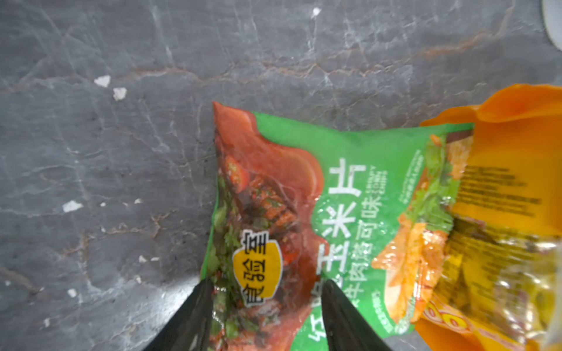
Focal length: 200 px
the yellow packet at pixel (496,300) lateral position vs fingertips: 11.3 cm to the right
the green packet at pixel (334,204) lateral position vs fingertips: 2.9 cm to the right
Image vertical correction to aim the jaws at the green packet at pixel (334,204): up
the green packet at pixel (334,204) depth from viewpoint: 8.3 cm
